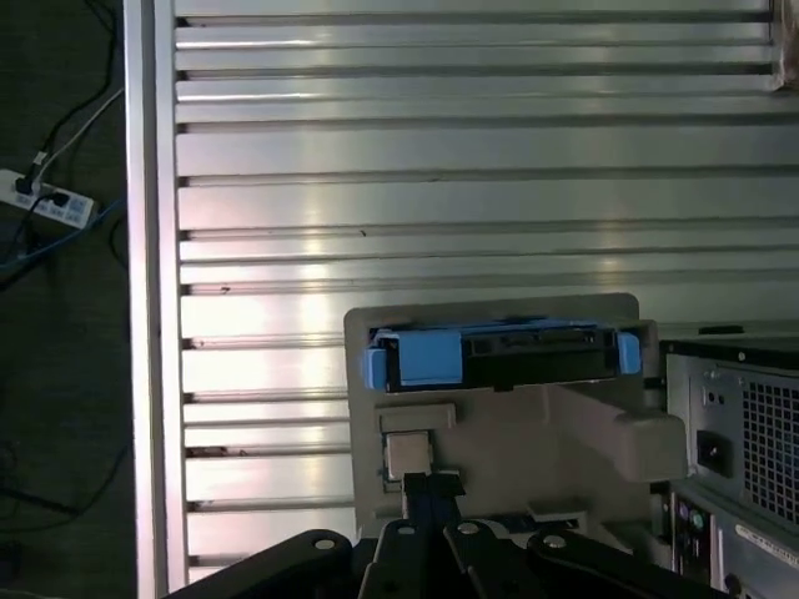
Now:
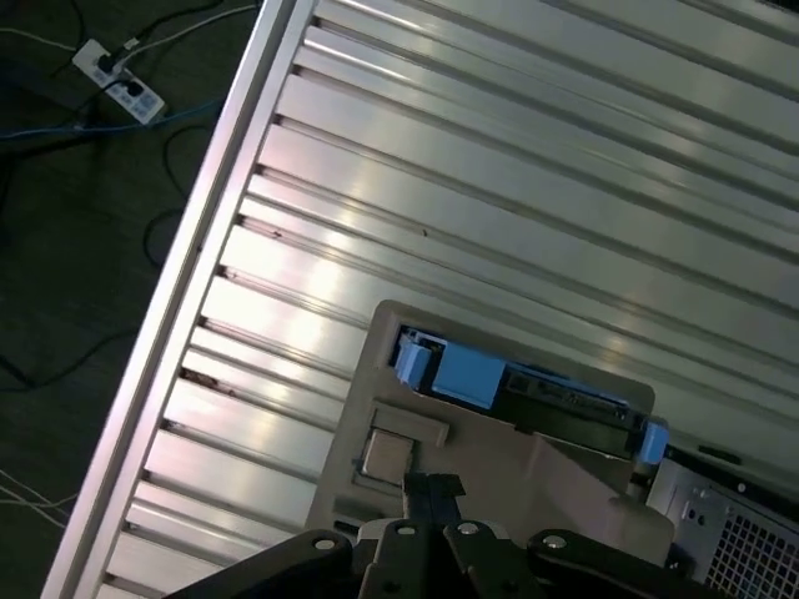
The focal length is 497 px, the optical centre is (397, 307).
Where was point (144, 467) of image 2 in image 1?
[188, 553]
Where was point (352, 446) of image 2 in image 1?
[371, 458]
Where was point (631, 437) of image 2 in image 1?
[607, 355]
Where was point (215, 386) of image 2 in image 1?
[224, 452]
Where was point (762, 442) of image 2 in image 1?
[754, 303]
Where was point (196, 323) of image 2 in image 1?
[183, 402]
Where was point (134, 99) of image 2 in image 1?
[63, 208]
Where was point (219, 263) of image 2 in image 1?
[182, 338]
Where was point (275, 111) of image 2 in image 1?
[177, 175]
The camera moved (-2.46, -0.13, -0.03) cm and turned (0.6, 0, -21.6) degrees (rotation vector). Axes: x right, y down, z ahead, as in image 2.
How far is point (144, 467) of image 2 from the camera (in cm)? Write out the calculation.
Same point in image 1: (188, 553)
Lens distortion: small
Corrected for the turn = (188, 553) rotated by (-0.6, 0, 21.6) degrees = (110, 465)
Shift in x = 110 - 144 = -34 px
Pixels from centre = 110 - 397 = -287 px
Depth = (focal length * move right - pixels from centre * move ahead) / shift = (497 * (-2.46) - (-287) * (-0.03)) / (-34) = (-1222.62 - 8.61) / (-34) = -1231.23 / (-34) = 36.2 cm
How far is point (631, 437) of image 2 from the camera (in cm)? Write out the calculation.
Same point in image 1: (607, 355)
Lens distortion: small
Corrected for the turn = (607, 355) rotated by (-0.6, 0, 21.6) degrees = (574, 434)
Shift in x = 574 - 631 = -57 px
Pixels from centre = 574 - 397 = 177 px
Depth = (focal length * move right - pixels from centre * move ahead) / shift = (497 * (-2.46) - 177 * (-0.03)) / (-57) = (-1222.62 - (-5.31)) / (-57) = -1217.31 / (-57) = 21.4 cm
